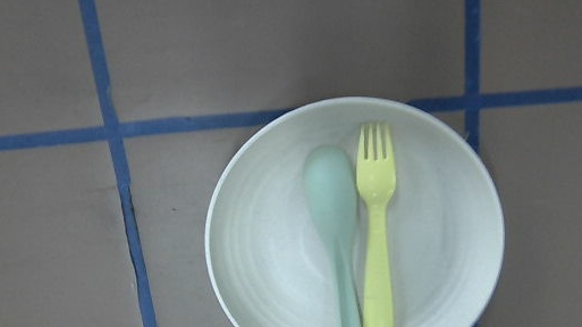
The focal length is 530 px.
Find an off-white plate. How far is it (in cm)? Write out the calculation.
Pixel: (271, 276)
Edges: (205, 240), (503, 240)
Size in pixels = 503 − 205 = 298 px
Real size ≈ 19.5 cm
Depth = focal length × real size / size in pixels = 530 × 19.5 / 298 = 34.7 cm
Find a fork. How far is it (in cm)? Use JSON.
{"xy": [374, 165], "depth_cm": 34.7}
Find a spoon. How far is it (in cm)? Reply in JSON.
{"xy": [329, 179], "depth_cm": 34.9}
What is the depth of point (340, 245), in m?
0.372
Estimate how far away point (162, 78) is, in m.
0.343
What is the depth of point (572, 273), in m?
0.391
